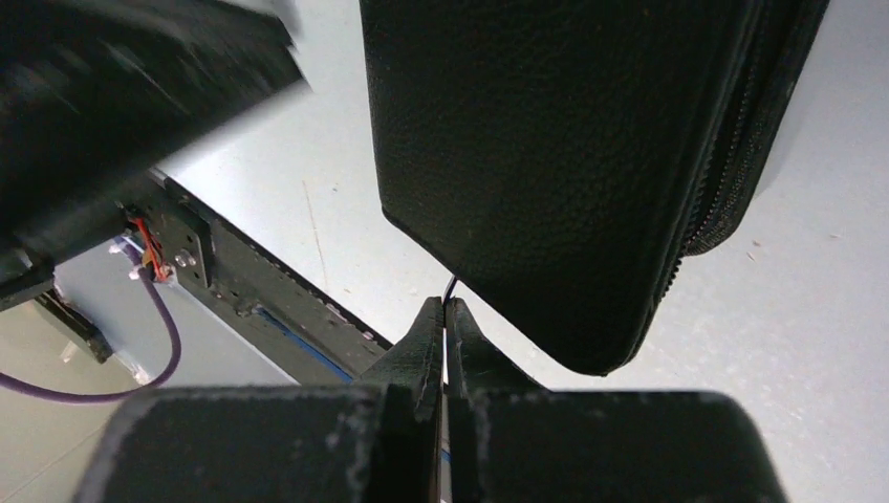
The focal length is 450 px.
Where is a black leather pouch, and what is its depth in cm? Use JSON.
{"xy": [576, 117], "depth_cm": 8.6}
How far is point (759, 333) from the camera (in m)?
0.141
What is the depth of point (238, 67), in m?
0.092
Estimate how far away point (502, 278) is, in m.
0.119
